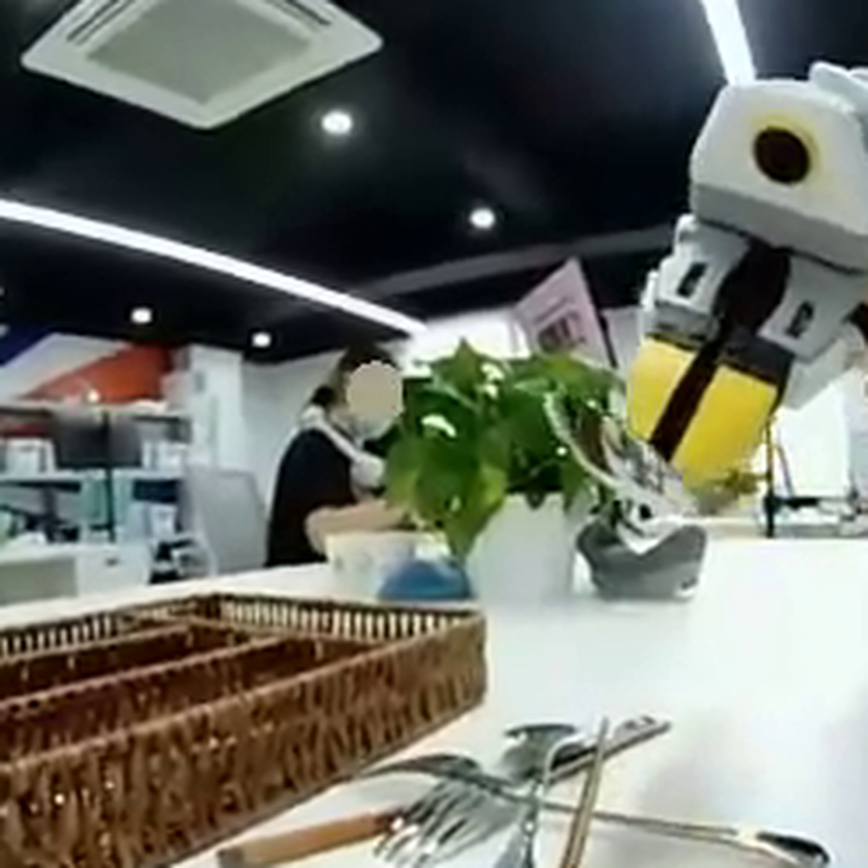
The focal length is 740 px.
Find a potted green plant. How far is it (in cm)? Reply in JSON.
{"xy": [481, 470], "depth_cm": 80.6}
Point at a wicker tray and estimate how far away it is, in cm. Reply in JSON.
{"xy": [29, 768], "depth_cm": 19.5}
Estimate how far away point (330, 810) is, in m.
0.284
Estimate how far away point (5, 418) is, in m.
4.296
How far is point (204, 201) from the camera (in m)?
3.723
